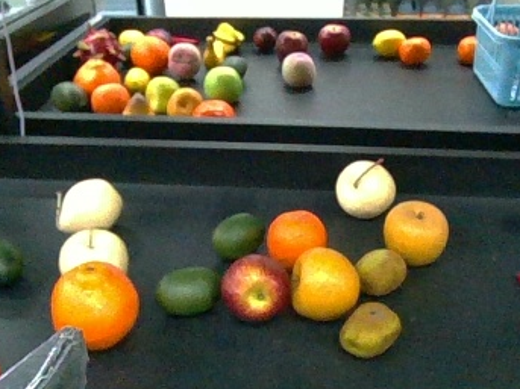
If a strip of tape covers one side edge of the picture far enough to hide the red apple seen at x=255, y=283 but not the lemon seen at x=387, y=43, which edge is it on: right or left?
left

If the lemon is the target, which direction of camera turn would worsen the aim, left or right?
left

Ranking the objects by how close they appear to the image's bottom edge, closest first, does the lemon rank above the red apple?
no

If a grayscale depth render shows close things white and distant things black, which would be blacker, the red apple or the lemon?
the lemon

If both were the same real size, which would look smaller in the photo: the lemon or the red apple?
the lemon

